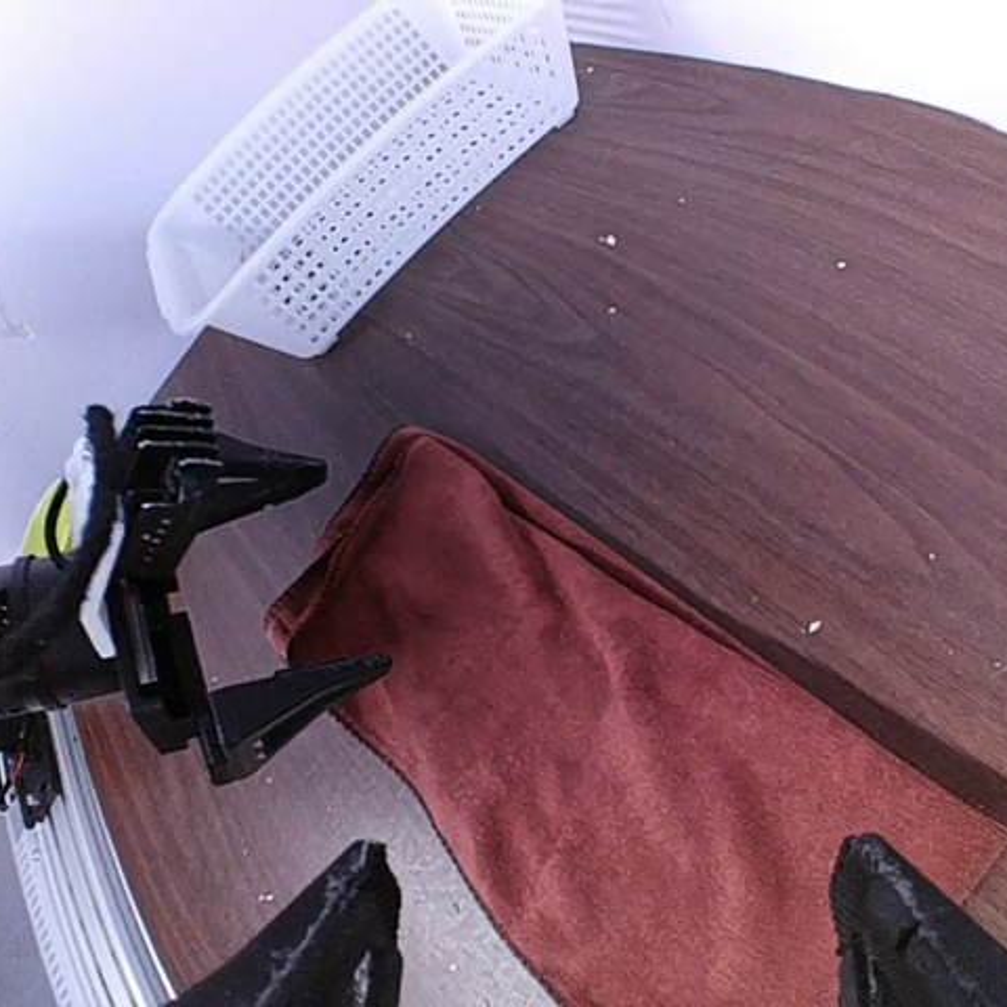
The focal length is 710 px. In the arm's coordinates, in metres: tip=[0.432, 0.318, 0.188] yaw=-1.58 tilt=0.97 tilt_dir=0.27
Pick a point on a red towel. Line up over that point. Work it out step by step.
Red towel: pixel (643, 798)
Spot straight below the gripper: (792, 858)
Offset right in the image ≈ -0.056 m
Offset up in the image ≈ 0.027 m
Image right, in the arm's axes = (cos(yaw), sin(yaw)) = (cos(-1.58), sin(-1.58)) = (-0.009, -1.000)
Image up, in the arm's axes = (-sin(yaw), cos(yaw)) = (1.000, -0.009)
Move = offset right × image right + offset up × image up = -0.056 × (-0.009, -1.000) + 0.027 × (1.000, -0.009) = (0.028, 0.056) m
New position = tip + move = (0.432, 0.318) + (0.028, 0.056) = (0.460, 0.374) m
Distance to move = √(0.028² + 0.056²) = 0.063 m
Lined up before the move (within 0.02 m)? 0.063 ≥ 0.02, so no
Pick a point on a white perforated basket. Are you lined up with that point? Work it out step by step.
White perforated basket: pixel (399, 120)
Spot straight below the gripper: (792, 858)
Offset right in the image ≈ -0.146 m
Offset up in the image ≈ 0.371 m
Image right, in the arm's axes = (cos(yaw), sin(yaw)) = (cos(-1.58), sin(-1.58)) = (-0.009, -1.000)
Image up, in the arm's axes = (-sin(yaw), cos(yaw)) = (1.000, -0.009)
Move = offset right × image right + offset up × image up = -0.146 × (-0.009, -1.000) + 0.371 × (1.000, -0.009) = (0.372, 0.143) m
New position = tip + move = (0.432, 0.318) + (0.372, 0.143) = (0.804, 0.461) m
Distance to move = √(0.372² + 0.143²) = 0.399 m
Lined up (within 0.02 m)? 0.399 ≥ 0.02, so no
